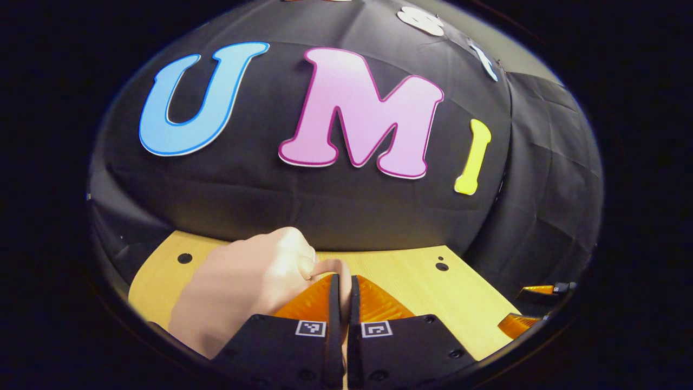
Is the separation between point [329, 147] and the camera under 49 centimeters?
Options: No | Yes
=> Yes
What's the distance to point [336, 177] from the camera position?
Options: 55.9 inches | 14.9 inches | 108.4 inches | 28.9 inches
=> 14.9 inches
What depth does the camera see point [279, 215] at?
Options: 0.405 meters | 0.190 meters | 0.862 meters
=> 0.405 meters
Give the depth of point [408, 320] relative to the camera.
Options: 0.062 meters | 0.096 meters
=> 0.062 meters
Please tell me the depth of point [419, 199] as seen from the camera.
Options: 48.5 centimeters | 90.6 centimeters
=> 48.5 centimeters
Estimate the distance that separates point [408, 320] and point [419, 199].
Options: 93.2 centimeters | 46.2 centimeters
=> 46.2 centimeters
